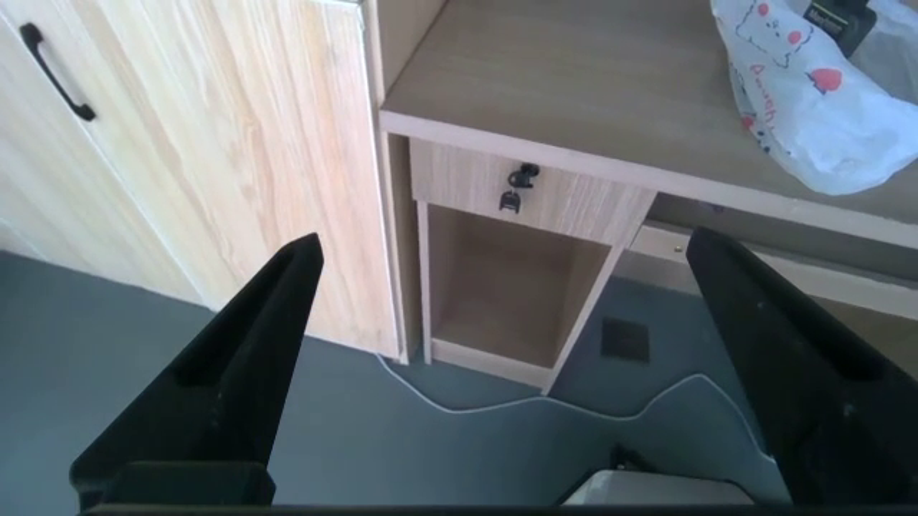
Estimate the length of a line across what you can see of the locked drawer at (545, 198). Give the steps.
Real span ≈ 26.0 cm
Edge pixels: (412, 168), (629, 217)
Span in pixels = √((629 − 412)² + (217 − 168)²) = 222 px
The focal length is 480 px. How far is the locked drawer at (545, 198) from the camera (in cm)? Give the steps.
Depth = focal length × real span / span in pixels = 480 × 26.0 / 222 = 56.2 cm
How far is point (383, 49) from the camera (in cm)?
47.1
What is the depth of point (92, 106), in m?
0.595
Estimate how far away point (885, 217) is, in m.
0.450
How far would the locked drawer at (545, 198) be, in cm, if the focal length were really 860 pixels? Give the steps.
Depth = focal length × real span / span in pixels = 860 × 26.0 / 222 = 100.7 cm
